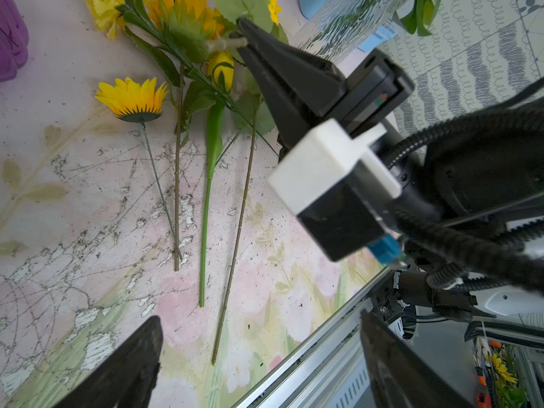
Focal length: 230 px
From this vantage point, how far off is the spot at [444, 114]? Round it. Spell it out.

sixty-four centimetres

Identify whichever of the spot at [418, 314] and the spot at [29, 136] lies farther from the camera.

the spot at [418, 314]

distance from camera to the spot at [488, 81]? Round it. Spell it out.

fifty-six centimetres

